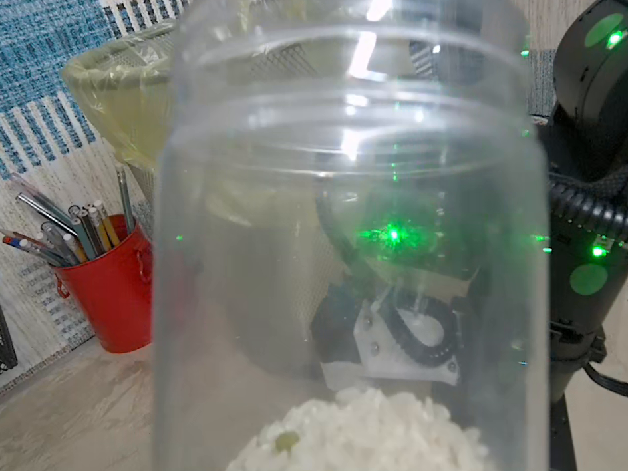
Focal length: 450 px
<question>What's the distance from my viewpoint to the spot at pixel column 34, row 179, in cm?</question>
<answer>52.0</answer>
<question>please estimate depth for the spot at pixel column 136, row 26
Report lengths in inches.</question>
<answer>20.5</answer>
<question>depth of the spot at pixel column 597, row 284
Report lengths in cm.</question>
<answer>18.0</answer>
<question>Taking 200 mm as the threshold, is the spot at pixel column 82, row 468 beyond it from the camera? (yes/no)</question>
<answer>yes</answer>
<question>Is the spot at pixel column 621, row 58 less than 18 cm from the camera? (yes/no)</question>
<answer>yes</answer>
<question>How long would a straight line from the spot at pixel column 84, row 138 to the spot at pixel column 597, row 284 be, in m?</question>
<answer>0.528</answer>
